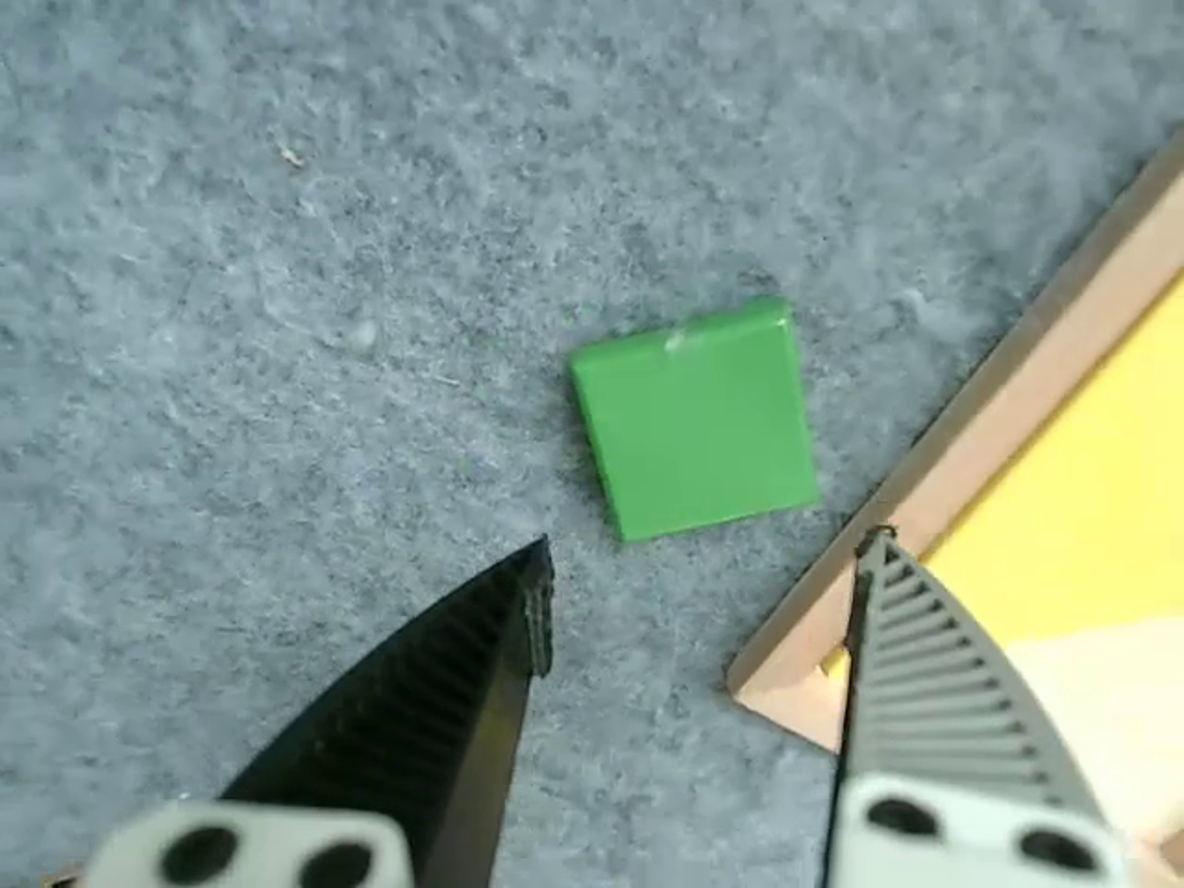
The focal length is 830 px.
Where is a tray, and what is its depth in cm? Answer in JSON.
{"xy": [962, 463], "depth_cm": 14.3}
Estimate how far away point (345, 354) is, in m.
0.145
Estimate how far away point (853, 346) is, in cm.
14.3
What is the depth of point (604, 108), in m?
0.128
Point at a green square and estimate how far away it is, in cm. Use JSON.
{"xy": [700, 424], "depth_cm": 14.0}
